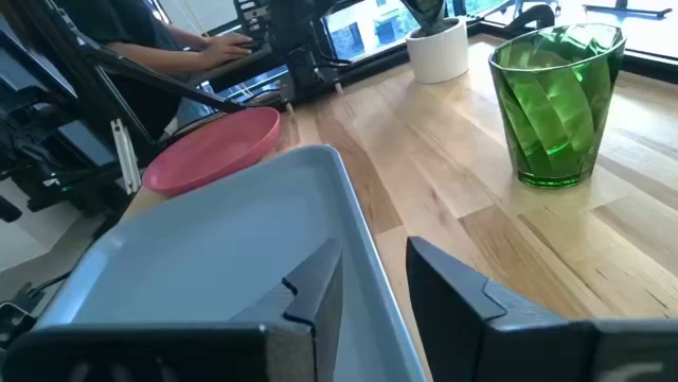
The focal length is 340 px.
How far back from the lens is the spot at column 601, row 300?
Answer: ~8.4 in.
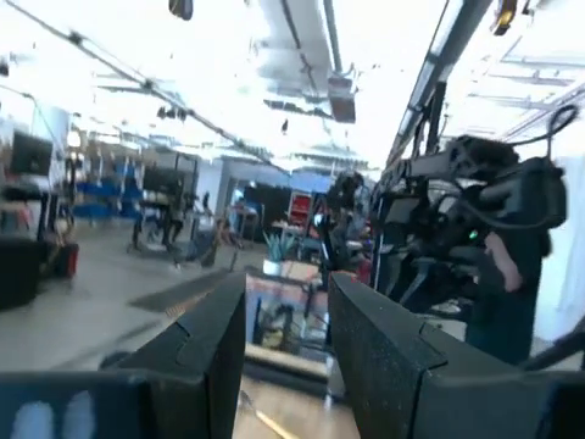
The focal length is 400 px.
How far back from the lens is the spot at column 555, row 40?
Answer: ~160.3 in.
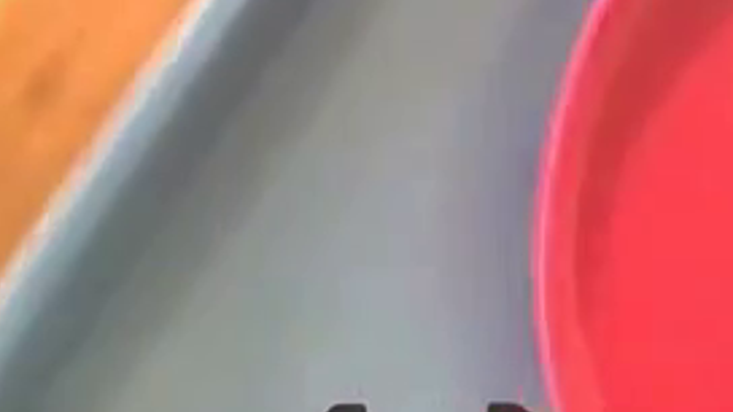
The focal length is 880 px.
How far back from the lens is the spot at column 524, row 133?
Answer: ~9.3 in.
